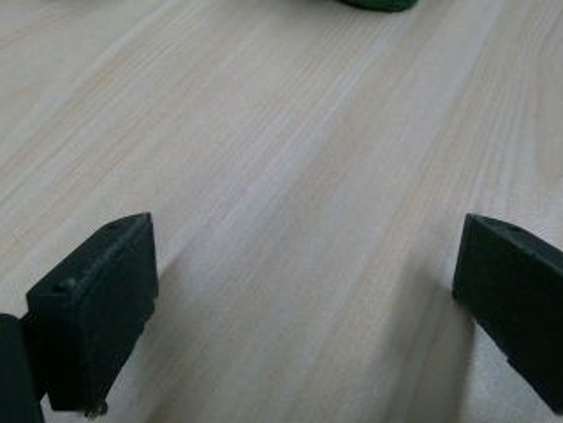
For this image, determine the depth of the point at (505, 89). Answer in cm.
Roughly 14.1 centimeters
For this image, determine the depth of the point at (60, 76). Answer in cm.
Roughly 14.0 centimeters
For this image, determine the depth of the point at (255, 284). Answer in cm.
Roughly 10.5 centimeters
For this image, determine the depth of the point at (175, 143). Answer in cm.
Roughly 12.7 centimeters
